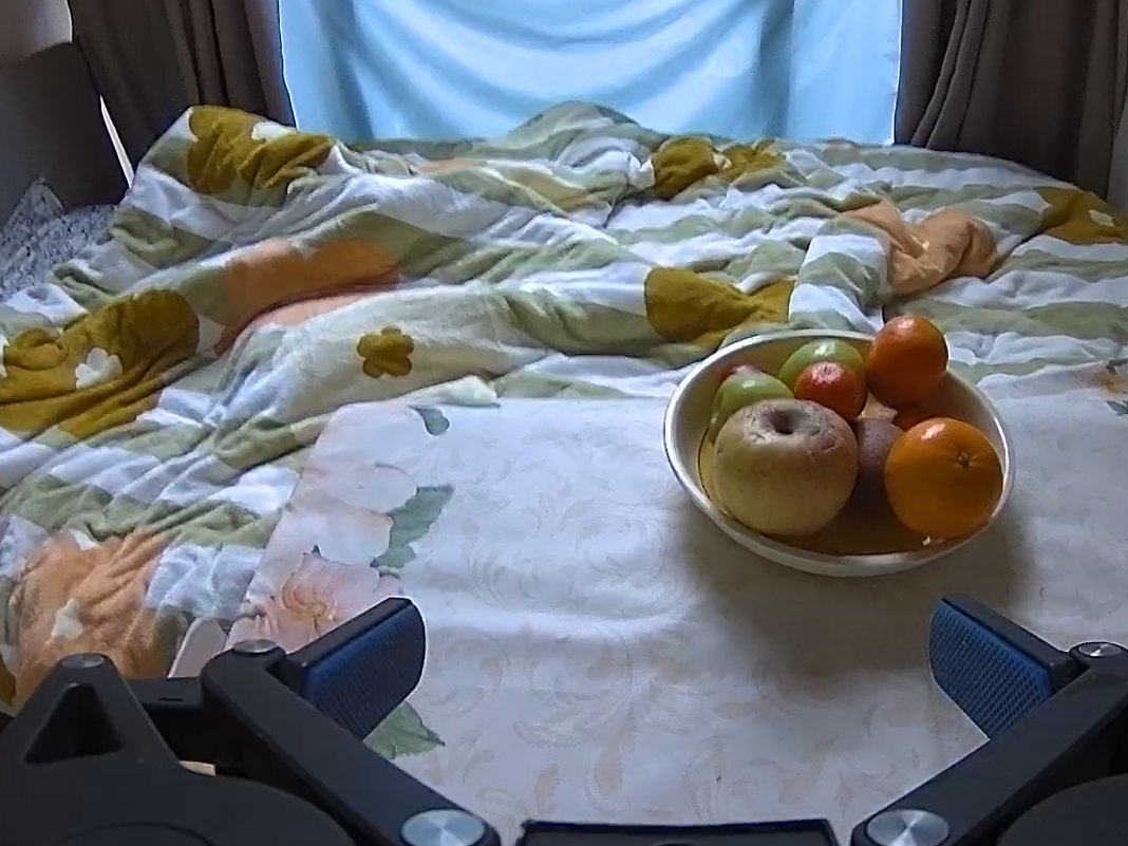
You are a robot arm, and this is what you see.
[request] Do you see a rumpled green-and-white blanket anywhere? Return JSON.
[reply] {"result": true}
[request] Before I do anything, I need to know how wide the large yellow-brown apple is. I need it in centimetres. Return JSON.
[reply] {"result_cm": 6.7}
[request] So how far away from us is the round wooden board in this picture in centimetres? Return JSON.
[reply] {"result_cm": null}
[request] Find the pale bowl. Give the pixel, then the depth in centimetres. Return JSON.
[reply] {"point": [839, 549], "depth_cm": 39.3}
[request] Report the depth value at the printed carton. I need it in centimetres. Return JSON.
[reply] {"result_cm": null}
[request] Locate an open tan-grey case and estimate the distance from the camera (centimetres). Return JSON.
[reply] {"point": null, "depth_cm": null}
